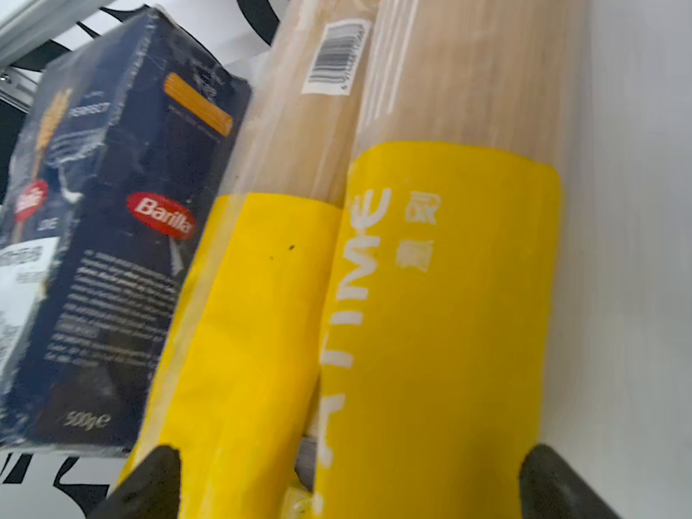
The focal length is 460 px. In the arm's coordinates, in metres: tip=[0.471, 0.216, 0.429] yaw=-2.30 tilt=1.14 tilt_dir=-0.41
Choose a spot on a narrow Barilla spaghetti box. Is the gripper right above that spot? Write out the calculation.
Narrow Barilla spaghetti box: at (33, 363)
Spot straight below the gripper: (393, 470)
Gap right in the picture ≈ -0.144 m
Gap up in the picture ≈ 0.040 m
Picture right, in the arm's axes = (cos(yaw), sin(yaw)) = (cos(-2.30), sin(-2.30)) = (-0.666, -0.746)
Picture up, in the arm's axes = (-sin(yaw), cos(yaw)) = (0.746, -0.666)
Move = gap right * picture right + gap up * picture up = -0.144 * (-0.666, -0.746) + 0.040 * (0.746, -0.666) = (0.126, 0.081) m
New position = tip + move = (0.471, 0.216) + (0.126, 0.081) = (0.597, 0.297) m
Distance to move = sqrt(0.126^2 + 0.081^2) = 0.150 m
Lined up (within 0.02 m)? 0.150 >= 0.02, so no
